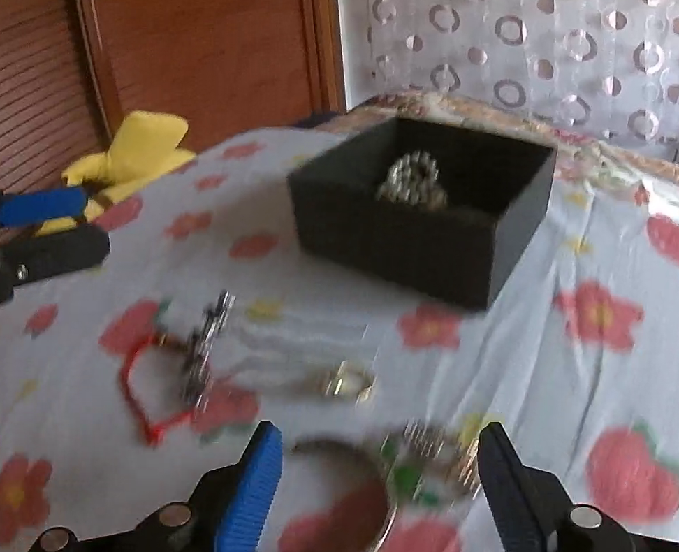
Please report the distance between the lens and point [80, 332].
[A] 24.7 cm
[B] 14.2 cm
A
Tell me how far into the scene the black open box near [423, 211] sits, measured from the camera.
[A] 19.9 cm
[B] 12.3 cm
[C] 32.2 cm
A
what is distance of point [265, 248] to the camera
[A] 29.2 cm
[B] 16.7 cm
A
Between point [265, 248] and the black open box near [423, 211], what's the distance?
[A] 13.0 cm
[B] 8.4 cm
A
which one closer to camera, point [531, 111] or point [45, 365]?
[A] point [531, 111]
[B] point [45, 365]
B
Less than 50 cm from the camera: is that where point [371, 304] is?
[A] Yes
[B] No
A
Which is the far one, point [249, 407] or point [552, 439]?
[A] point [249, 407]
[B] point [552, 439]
A
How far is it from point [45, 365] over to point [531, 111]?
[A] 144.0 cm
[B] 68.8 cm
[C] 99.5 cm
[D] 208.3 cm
D
